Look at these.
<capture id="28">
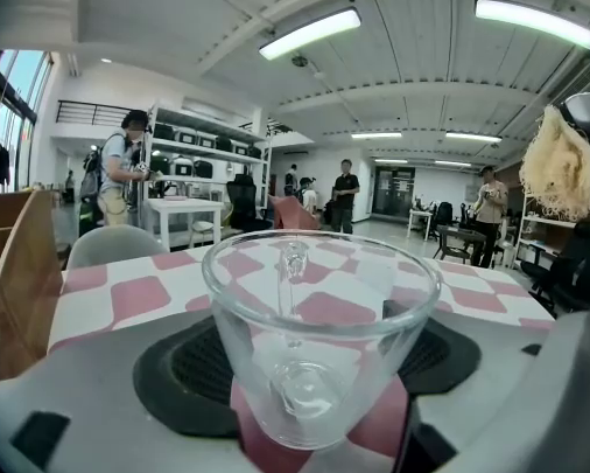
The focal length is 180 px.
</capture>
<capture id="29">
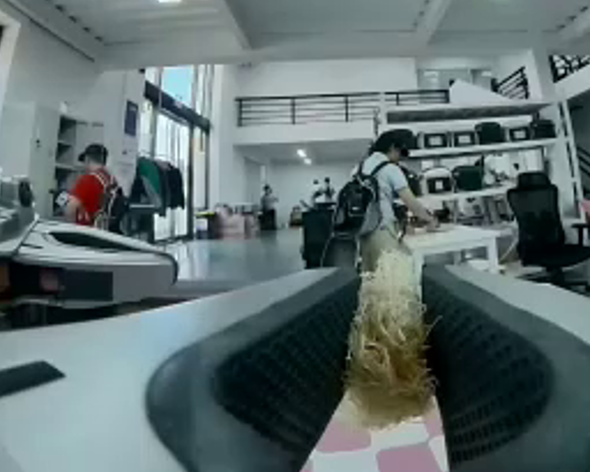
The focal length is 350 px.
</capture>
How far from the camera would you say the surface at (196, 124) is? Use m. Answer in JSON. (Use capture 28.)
{"result_m": 2.14}
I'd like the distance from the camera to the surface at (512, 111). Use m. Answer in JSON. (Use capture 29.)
{"result_m": 3.01}
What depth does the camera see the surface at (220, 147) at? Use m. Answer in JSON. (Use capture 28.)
{"result_m": 2.38}
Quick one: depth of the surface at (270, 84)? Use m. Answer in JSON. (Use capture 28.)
{"result_m": 2.52}
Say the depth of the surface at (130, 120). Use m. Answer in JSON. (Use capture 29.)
{"result_m": 4.59}
